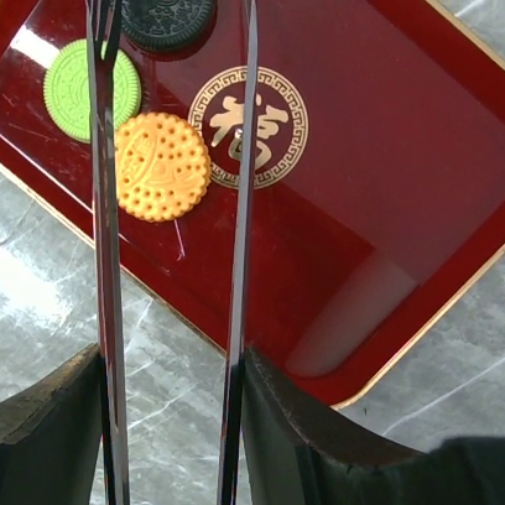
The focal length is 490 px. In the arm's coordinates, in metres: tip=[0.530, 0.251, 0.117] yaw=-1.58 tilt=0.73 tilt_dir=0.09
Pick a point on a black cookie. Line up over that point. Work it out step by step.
Black cookie: pixel (161, 25)
Spot straight below the gripper: (196, 305)
Offset right in the picture ~ -0.013 m
Offset up in the picture ~ 0.124 m
Picture right, in the arm's axes = (cos(yaw), sin(yaw)) = (cos(-1.58), sin(-1.58)) = (-0.009, -1.000)
Picture up, in the arm's axes = (-sin(yaw), cos(yaw)) = (1.000, -0.009)
Move = offset right * picture right + offset up * picture up = -0.013 * (-0.009, -1.000) + 0.124 * (1.000, -0.009) = (0.124, 0.012) m
Goal = tip + move = (0.530, 0.251) + (0.124, 0.012) = (0.654, 0.263) m
Length of the move = sqrt(0.124**2 + 0.012**2) = 0.125 m
Lined up already (within 0.02 m)? 0.125 >= 0.02, so no
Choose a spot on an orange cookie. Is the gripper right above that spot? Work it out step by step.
Orange cookie: pixel (161, 151)
Spot straight below the gripper: (196, 305)
Offset right in the picture ~ -0.015 m
Offset up in the picture ~ 0.071 m
Picture right, in the arm's axes = (cos(yaw), sin(yaw)) = (cos(-1.58), sin(-1.58)) = (-0.009, -1.000)
Picture up, in the arm's axes = (-sin(yaw), cos(yaw)) = (1.000, -0.009)
Move = offset right * picture right + offset up * picture up = -0.015 * (-0.009, -1.000) + 0.071 * (1.000, -0.009) = (0.071, 0.014) m
Goal = tip + move = (0.530, 0.251) + (0.071, 0.014) = (0.601, 0.265) m
Length of the move = sqrt(0.071**2 + 0.014**2) = 0.072 m
Lined up (within 0.02 m)? 0.072 >= 0.02, so no
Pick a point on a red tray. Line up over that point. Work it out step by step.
Red tray: pixel (415, 155)
Spot straight below the gripper: (196, 305)
Offset right in the picture ~ 0.099 m
Offset up in the picture ~ 0.070 m
Picture right, in the arm's axes = (cos(yaw), sin(yaw)) = (cos(-1.58), sin(-1.58)) = (-0.009, -1.000)
Picture up, in the arm's axes = (-sin(yaw), cos(yaw)) = (1.000, -0.009)
Move = offset right * picture right + offset up * picture up = 0.099 * (-0.009, -1.000) + 0.070 * (1.000, -0.009) = (0.069, -0.100) m
Goal = tip + move = (0.530, 0.251) + (0.069, -0.100) = (0.599, 0.151) m
Length of the move = sqrt(0.069**2 + (-0.100)**2) = 0.121 m
Lined up already (within 0.02 m)? 0.121 >= 0.02, so no
